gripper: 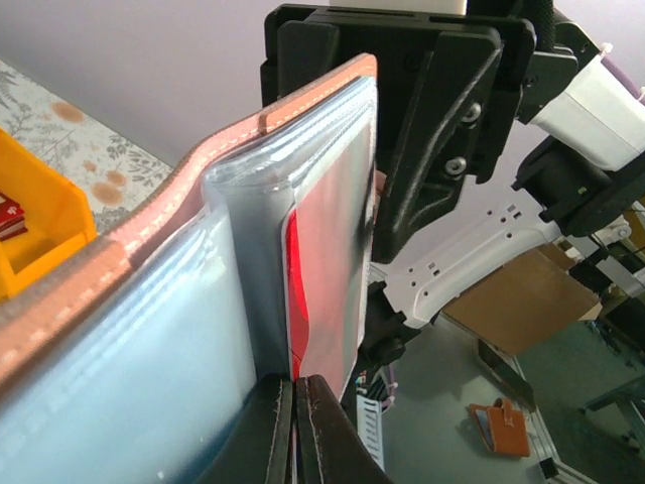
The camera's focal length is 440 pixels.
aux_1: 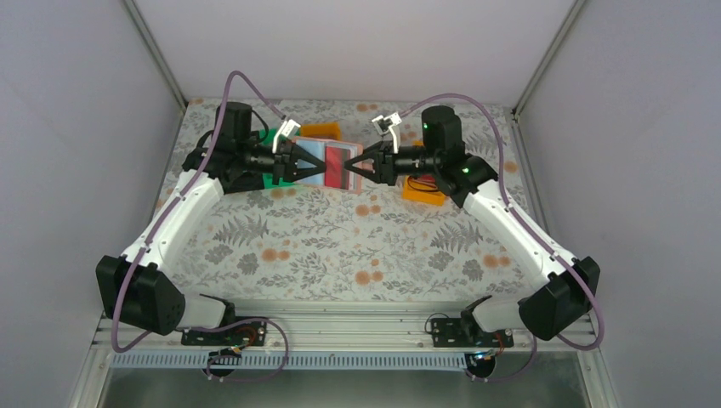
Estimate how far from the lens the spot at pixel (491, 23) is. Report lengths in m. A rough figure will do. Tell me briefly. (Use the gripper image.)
Estimated at 0.16 metres.

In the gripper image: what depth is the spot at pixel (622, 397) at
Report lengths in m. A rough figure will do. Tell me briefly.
Somewhere near 3.31 metres.

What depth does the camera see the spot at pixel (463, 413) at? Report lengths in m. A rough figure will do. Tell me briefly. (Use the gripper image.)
Roughly 0.76 metres.

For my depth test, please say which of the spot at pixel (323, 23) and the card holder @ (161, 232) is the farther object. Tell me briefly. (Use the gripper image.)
It would be the spot at pixel (323, 23).

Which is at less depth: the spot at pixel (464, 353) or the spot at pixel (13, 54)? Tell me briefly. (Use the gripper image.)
The spot at pixel (13, 54) is nearer the lens.

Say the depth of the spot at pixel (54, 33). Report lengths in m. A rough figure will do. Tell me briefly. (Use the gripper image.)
0.66 metres or so.

